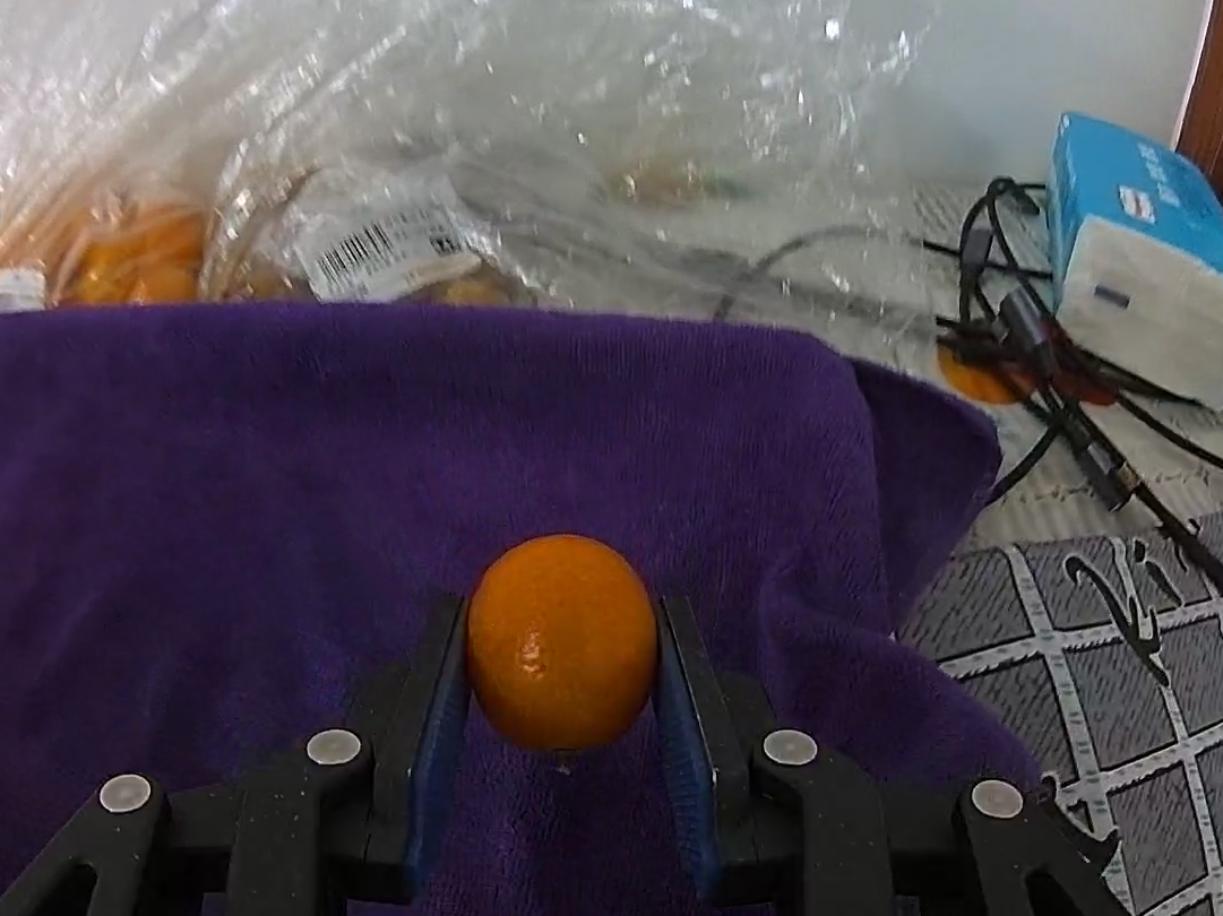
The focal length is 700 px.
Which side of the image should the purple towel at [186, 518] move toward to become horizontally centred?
right
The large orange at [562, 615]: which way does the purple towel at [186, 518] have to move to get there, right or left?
right
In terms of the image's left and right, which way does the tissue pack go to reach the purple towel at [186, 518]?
left
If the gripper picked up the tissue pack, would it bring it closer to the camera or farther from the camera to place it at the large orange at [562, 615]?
closer
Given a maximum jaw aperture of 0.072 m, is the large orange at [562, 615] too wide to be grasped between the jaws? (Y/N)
N
